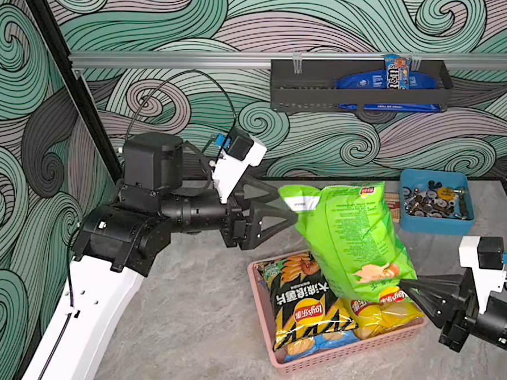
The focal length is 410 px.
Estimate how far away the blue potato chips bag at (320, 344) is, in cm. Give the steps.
True size ≈ 16.1 cm
Endpoints: (284, 357), (357, 332)
Apparent size = √((357 - 284)² + (357 - 332)²) = 77 px
Depth = focal length × true size / apparent size = 410 × 16.1 / 77 = 85.7 cm
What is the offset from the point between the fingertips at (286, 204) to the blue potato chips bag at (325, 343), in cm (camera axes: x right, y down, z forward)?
7.5, 28.5, 25.2
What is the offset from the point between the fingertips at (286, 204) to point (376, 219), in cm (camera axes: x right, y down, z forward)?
11.4, 2.0, -10.0
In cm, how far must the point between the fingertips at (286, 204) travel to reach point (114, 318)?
27.5
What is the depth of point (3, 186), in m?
0.786
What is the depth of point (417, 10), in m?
0.902
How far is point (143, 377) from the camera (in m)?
0.865
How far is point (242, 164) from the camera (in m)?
0.527
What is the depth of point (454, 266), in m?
1.044
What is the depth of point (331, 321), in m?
0.810
